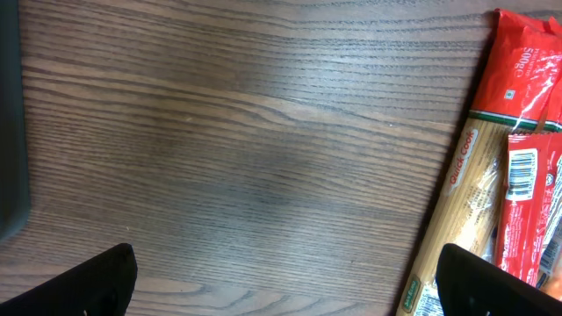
Query: I'm about to grab the barcode at (522,176). How wide is it? Give it in mm. Number only.
Result: 17
Query: How much does the barcode at (522,176) measure along its longest side? Give it in mm. Number only.
Result: 33
Query: How far is the barcode at (522,176) from me, looking through this camera? Give it in mm. Number only.
Result: 176
